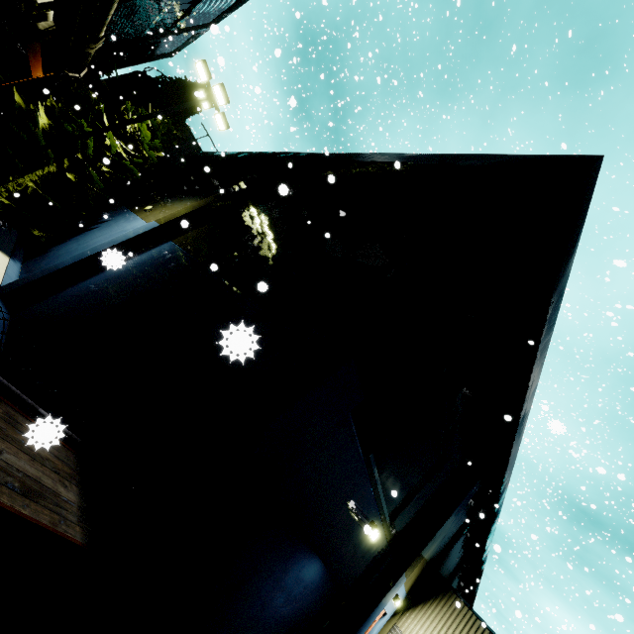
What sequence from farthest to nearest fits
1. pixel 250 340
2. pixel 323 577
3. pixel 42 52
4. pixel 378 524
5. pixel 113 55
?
pixel 113 55 > pixel 42 52 > pixel 378 524 > pixel 323 577 > pixel 250 340

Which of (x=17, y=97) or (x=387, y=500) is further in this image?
(x=17, y=97)

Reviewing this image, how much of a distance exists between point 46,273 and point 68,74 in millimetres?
9143

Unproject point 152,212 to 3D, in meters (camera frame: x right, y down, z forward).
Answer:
(-7.89, -5.00, 15.16)

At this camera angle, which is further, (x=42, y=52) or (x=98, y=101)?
(x=42, y=52)

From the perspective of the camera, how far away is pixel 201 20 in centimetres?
1827

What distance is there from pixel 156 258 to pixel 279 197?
4.99 meters

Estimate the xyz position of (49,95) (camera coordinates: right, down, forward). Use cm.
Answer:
(-1199, -991, 1419)

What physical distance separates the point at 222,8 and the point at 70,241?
1478 centimetres

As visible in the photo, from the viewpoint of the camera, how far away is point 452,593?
41.2 feet

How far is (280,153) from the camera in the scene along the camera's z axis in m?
13.0

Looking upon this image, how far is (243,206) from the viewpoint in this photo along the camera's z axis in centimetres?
1234

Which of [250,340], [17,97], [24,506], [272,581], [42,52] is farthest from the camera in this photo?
[42,52]

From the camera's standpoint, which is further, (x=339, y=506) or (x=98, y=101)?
(x=98, y=101)

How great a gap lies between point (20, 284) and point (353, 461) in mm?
11012

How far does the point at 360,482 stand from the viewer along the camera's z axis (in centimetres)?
685

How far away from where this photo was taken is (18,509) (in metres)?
1.98

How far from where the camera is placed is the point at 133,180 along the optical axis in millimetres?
21438

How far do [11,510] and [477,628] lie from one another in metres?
16.2

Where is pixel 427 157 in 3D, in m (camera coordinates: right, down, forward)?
(2.73, -3.96, 7.84)

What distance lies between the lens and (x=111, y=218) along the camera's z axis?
1625cm

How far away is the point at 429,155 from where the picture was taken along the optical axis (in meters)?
7.93

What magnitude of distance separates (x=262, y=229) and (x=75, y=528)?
8694mm
